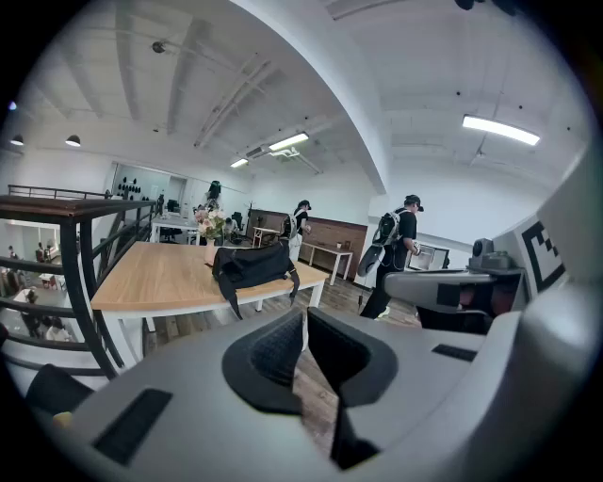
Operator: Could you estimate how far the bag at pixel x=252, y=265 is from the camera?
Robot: About 0.61 m from the camera.
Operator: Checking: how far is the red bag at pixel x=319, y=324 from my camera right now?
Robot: I can't answer that: there isn't a red bag in the photo.
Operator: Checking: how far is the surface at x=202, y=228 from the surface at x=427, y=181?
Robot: The distance is about 3.59 m.
